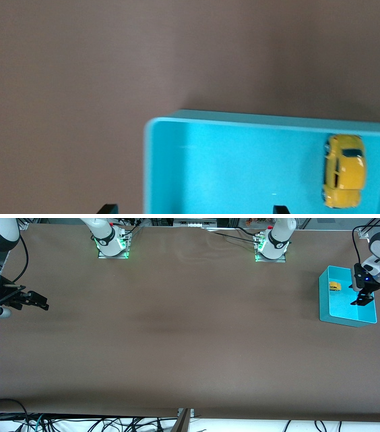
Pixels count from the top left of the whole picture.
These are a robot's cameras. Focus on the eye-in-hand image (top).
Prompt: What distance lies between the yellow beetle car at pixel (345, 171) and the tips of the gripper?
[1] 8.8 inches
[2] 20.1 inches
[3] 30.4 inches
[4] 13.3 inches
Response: 1

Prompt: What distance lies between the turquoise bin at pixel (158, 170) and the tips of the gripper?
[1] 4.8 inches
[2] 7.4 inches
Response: 1

